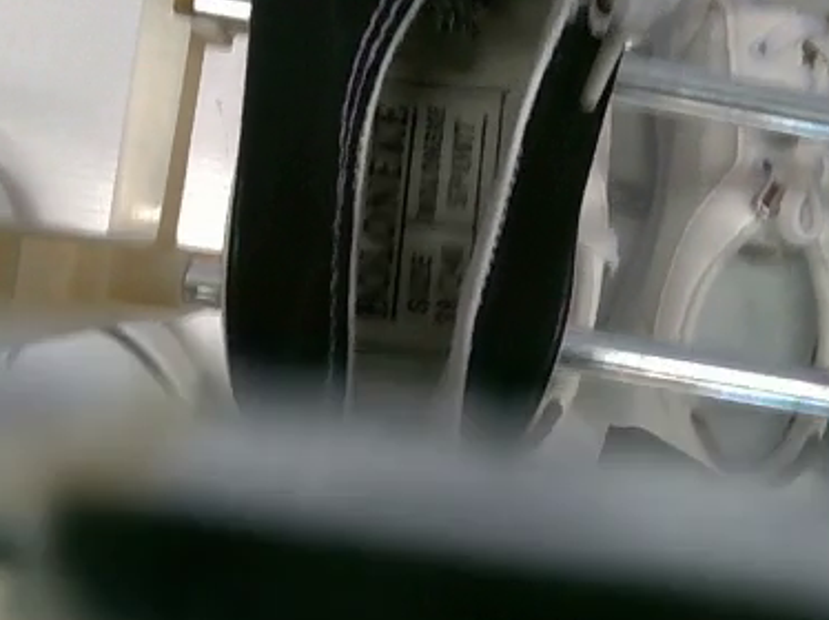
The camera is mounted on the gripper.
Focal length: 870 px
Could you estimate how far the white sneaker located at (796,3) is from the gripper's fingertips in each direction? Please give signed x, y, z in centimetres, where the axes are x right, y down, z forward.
(13.3, -12.9, 13.1)
